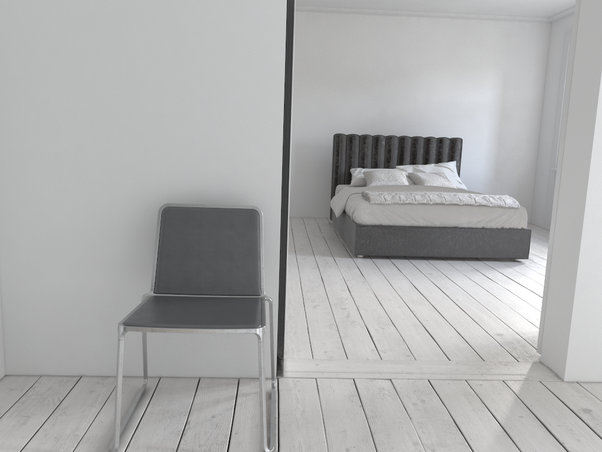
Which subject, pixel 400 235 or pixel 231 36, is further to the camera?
pixel 400 235

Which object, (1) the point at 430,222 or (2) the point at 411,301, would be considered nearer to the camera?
(2) the point at 411,301

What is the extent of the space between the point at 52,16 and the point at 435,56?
231 inches

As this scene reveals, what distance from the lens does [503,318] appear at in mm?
3287

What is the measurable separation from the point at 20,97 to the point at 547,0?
6.12 m

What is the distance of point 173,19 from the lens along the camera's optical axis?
2.10m

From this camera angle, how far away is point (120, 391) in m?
1.71

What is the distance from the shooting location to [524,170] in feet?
24.1

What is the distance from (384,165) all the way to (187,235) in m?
4.96

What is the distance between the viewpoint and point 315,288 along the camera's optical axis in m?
3.81

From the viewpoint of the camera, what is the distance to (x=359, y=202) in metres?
4.84

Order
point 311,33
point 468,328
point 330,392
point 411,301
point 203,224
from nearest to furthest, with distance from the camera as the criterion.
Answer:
point 203,224
point 330,392
point 468,328
point 411,301
point 311,33

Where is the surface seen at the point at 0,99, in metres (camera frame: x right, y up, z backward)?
(-1.22, 0.51, -2.12)

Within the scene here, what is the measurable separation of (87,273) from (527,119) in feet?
21.8

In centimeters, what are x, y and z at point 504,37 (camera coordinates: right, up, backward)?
(274, 252, -703)

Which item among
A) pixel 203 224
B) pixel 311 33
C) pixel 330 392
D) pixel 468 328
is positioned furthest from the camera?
pixel 311 33

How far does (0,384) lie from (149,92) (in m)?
1.39

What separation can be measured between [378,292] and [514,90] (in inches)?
186

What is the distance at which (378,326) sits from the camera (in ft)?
10.0

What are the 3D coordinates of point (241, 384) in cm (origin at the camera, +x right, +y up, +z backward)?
(-26, -70, -229)

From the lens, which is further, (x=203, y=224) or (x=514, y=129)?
(x=514, y=129)

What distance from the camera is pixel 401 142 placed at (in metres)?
6.69

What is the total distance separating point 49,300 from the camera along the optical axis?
226 cm
